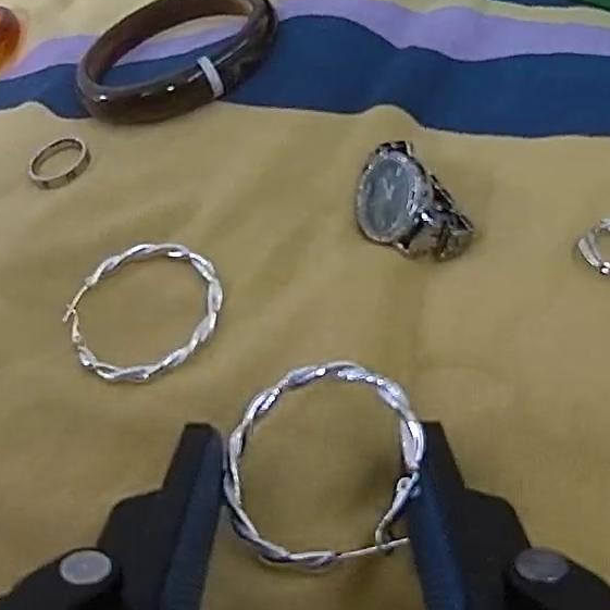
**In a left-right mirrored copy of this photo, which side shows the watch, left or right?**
left

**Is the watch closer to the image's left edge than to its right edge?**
no

